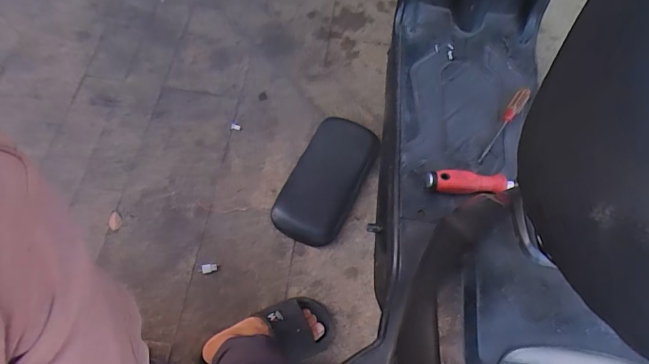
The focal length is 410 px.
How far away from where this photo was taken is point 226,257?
2.783ft

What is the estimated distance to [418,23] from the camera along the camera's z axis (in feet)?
2.559

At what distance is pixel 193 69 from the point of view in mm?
1033

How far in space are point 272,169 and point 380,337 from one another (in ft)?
1.594

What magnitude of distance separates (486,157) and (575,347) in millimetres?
356

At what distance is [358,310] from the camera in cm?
83.3

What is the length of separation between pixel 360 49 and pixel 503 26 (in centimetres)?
43.7

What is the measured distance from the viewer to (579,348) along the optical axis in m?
0.332

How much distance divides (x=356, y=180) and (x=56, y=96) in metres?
0.740

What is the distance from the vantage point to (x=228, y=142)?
0.955 meters

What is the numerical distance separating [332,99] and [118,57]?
571 mm

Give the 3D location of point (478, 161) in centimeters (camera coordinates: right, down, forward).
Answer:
(24.1, -3.2, 63.3)

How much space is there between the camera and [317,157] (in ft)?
3.109

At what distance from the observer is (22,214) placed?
222 millimetres

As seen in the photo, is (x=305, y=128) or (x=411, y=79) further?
(x=305, y=128)

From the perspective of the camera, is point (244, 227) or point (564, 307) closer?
point (564, 307)

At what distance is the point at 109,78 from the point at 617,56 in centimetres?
102.7

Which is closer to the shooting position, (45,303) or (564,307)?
(45,303)

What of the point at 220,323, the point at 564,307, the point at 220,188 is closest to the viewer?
the point at 564,307

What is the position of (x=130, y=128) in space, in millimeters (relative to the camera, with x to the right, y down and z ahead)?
(-446, -124, 931)

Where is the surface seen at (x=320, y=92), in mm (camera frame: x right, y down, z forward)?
(-9, -226, 1025)

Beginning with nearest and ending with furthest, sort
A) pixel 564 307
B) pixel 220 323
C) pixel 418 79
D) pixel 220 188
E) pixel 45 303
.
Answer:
pixel 45 303
pixel 564 307
pixel 418 79
pixel 220 323
pixel 220 188

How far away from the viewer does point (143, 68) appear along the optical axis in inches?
40.26
